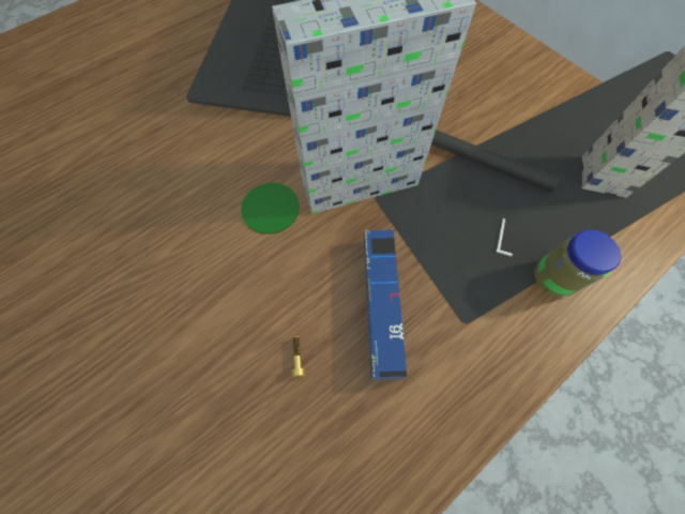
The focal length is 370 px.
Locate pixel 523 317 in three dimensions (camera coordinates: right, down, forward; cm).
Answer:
(25.5, 8.5, 51.4)

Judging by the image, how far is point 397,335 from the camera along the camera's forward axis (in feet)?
1.52

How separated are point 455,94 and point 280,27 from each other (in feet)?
1.50

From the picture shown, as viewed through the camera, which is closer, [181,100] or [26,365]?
[26,365]

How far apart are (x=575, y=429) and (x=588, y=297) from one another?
1.03m

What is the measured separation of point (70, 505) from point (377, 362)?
0.40m

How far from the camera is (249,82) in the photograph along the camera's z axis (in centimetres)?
67.9

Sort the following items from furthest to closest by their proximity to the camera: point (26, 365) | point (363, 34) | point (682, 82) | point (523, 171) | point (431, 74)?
point (523, 171), point (26, 365), point (682, 82), point (431, 74), point (363, 34)

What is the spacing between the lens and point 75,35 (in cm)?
74.9

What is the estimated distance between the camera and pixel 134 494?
0.43 meters

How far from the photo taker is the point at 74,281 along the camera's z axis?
21.16 inches

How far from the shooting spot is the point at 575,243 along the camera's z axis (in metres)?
0.45

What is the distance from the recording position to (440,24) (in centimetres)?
34.3

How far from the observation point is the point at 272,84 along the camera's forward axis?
26.62 inches

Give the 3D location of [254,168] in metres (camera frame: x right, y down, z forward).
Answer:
(-0.149, -0.149, 0.616)

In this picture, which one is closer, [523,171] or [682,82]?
[682,82]

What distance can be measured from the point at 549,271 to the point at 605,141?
0.787 feet
